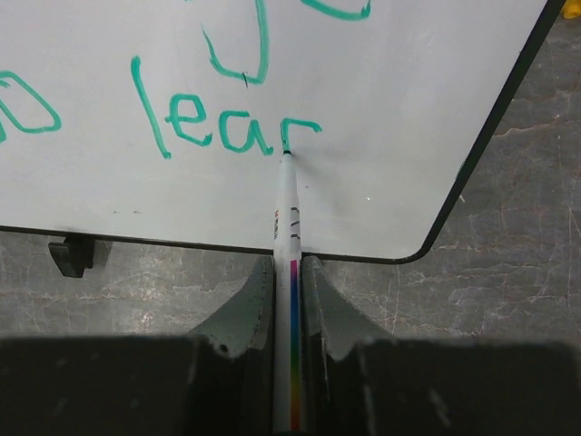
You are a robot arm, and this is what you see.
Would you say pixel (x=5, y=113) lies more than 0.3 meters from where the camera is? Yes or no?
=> No
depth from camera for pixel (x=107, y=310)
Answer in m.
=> 0.28 meters
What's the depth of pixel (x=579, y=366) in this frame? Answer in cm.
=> 3 centimeters
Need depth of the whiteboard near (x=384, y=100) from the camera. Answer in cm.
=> 15 centimeters
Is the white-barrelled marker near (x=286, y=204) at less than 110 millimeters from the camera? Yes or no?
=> No
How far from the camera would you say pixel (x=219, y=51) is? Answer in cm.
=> 15 centimeters
